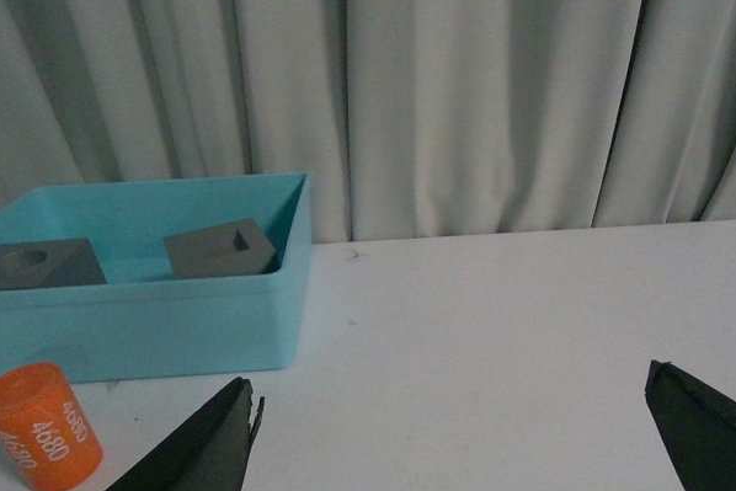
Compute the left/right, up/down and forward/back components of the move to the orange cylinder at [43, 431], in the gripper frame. 228 millimeters to the left, 171 millimeters down and 138 millimeters forward
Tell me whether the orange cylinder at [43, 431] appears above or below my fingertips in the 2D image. below
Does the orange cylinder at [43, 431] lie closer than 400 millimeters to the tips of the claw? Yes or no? yes
